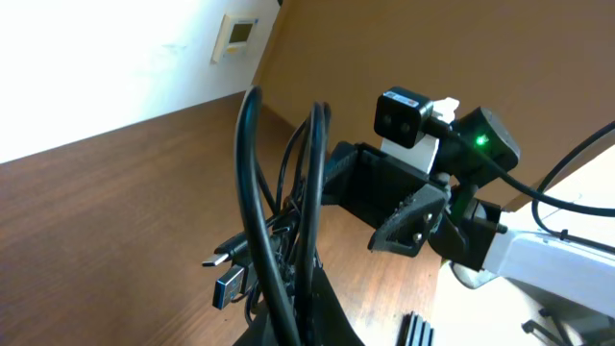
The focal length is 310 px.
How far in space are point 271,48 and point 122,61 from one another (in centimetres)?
49.0

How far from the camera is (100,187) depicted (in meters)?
0.561

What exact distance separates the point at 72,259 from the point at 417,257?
75.2cm

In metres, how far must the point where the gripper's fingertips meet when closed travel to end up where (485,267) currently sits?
0.311

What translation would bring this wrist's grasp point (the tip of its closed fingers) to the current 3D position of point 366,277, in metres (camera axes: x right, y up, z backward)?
(0.132, -0.199, -0.605)

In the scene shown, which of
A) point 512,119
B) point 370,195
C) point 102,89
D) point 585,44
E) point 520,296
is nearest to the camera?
point 370,195

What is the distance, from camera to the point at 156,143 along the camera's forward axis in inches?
27.57

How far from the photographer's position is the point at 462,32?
0.734 meters

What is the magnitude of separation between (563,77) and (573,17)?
0.387 feet

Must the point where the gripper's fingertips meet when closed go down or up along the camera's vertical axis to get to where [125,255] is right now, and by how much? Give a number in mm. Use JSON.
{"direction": "down", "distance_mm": 97}

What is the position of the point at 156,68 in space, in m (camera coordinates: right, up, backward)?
(-0.324, 0.224, -0.662)

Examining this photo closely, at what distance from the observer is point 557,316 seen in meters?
2.361

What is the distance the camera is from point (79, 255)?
1.535 feet

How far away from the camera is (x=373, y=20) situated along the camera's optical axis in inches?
31.96

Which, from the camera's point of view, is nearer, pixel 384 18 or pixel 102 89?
pixel 102 89

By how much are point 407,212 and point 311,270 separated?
172 mm

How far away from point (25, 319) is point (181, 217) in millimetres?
255

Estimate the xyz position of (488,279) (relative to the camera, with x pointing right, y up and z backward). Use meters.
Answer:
(1.283, -0.750, -2.199)

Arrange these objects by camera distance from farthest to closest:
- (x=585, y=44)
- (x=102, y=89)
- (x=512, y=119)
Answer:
(x=512, y=119), (x=585, y=44), (x=102, y=89)

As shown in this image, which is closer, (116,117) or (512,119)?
(116,117)

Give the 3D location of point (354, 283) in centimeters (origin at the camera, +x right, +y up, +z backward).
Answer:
(9.9, -23.6, -67.3)

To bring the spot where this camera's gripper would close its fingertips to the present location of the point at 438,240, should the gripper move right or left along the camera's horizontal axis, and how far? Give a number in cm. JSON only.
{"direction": "right", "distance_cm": 14.2}

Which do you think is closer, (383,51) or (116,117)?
(116,117)

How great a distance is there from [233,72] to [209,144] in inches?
10.66

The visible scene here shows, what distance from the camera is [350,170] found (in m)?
0.308

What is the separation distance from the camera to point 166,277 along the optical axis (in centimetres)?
50.3

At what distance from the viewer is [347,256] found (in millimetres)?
720
